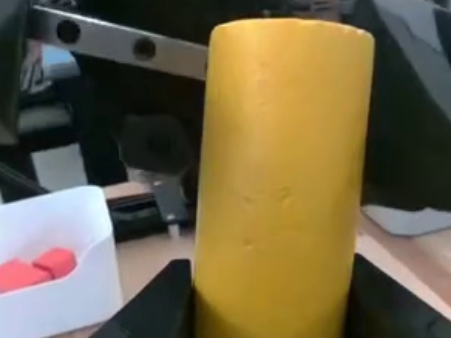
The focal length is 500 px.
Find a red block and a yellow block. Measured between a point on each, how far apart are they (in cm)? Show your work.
Red block: pixel (16, 275), depth ≈ 48.1 cm
Yellow block: pixel (291, 64), depth ≈ 7.8 cm
Offset across the image ≈ 21.4 cm
Depth offset = 48.1 - 7.8 = 40.3 cm
Straight-line distance = √(offset across the image² + depth offset²) = √(21.4² + 40.3²) = 45.6 cm
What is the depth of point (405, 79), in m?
0.105
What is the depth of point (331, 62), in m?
0.079
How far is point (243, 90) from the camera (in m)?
0.081
